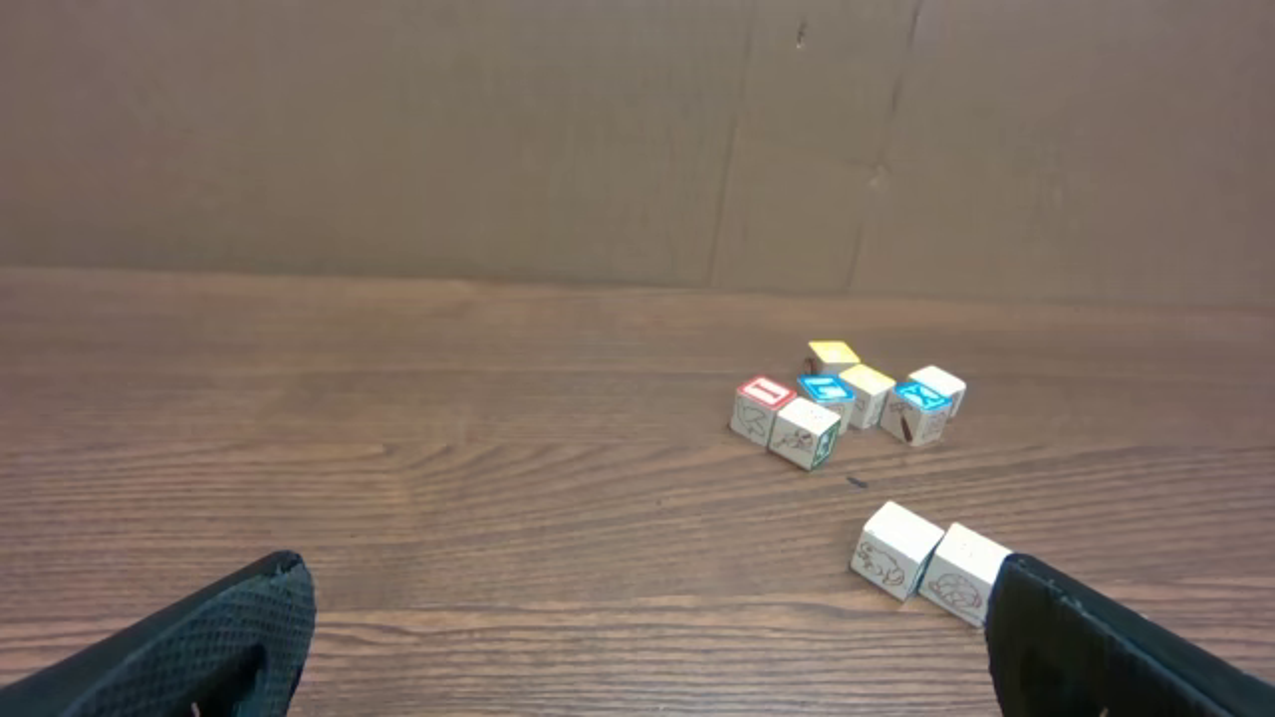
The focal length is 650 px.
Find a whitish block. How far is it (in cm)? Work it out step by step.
Pixel: (901, 536)
Opposite edges: (877, 583), (912, 514)
Span in pixels = sqrt((912 - 877)^2 + (583 - 514)^2) = 77 px
Actual span ≈ 3.9 cm
Distance from the camera = focal length * actual span / span in pixels = 650 * 3.9 / 77 = 32.9 cm
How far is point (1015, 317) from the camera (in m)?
0.643
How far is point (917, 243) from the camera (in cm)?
64.2
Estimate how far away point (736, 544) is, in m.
0.342
